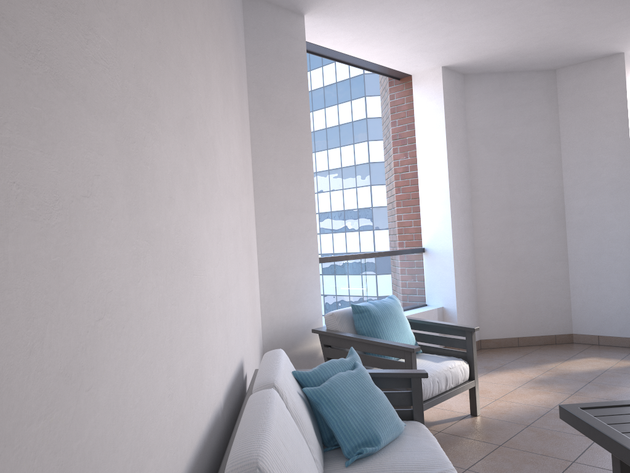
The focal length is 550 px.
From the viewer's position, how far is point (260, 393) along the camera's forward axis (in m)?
1.75

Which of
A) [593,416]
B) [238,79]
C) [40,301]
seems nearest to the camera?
[40,301]

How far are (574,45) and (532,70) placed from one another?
72cm

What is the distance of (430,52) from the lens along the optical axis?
16.4 ft

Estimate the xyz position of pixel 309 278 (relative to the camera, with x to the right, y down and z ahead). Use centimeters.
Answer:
(-4, 30, 392)

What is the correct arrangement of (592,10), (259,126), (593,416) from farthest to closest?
(592,10) → (259,126) → (593,416)

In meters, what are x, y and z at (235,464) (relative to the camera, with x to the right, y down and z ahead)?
(-0.18, 0.51, 1.22)

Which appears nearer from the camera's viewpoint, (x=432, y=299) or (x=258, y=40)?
(x=258, y=40)

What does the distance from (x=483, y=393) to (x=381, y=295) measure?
131 centimetres

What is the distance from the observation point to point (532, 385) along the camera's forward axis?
14.1 feet

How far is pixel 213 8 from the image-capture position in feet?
7.09

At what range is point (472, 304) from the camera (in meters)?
5.65

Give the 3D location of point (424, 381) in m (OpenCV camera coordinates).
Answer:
(0.66, 0.86, 3.26)

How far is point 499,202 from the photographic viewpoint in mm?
5760

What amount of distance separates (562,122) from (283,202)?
3.59 m

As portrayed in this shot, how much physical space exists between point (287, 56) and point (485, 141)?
9.07ft

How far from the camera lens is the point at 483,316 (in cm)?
574

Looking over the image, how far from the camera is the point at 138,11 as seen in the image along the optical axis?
1.07 meters

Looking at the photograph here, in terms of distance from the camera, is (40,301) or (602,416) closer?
(40,301)

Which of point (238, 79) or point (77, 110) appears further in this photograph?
point (238, 79)

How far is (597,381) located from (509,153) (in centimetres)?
250

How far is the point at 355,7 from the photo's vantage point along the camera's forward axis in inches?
155

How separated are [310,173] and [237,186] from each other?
4.62 ft
